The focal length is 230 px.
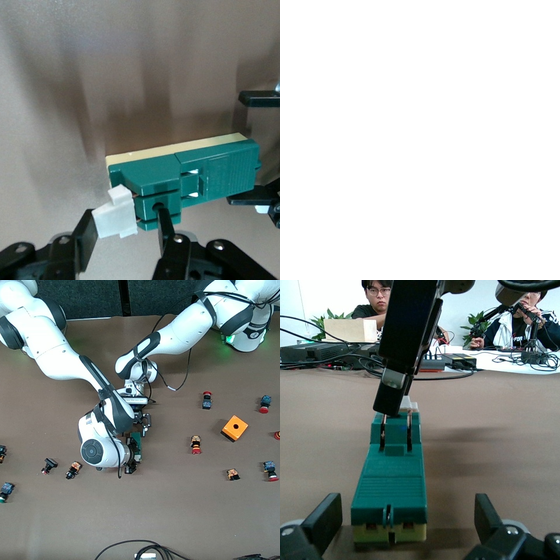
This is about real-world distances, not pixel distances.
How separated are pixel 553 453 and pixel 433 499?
14.7cm

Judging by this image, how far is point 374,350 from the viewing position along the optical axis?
26.03 inches

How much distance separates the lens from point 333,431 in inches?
11.09

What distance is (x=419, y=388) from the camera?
1.527 ft

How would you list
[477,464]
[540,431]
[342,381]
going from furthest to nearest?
[342,381] > [540,431] > [477,464]

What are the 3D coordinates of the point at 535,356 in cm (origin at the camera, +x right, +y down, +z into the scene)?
(43.6, -24.1, 83.6)

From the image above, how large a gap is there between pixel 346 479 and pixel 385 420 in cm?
6.2

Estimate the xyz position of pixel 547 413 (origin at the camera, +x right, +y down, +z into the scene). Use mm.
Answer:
(198, -9, 341)

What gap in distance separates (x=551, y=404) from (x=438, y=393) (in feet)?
0.656

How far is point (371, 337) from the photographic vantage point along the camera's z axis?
1103mm

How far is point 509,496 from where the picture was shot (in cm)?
17.6

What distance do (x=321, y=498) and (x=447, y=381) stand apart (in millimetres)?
401

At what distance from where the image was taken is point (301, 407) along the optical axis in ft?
1.181

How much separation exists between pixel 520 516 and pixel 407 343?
146 millimetres

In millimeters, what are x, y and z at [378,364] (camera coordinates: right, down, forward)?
(-111, -148, 606)

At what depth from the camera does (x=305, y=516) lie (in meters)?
0.159

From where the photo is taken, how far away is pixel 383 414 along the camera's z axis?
0.673 ft

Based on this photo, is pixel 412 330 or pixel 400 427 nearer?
pixel 412 330

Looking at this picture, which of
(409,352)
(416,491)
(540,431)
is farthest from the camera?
(540,431)

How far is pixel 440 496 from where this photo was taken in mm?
176

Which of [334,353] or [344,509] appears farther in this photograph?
[334,353]

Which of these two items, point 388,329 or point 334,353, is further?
point 334,353
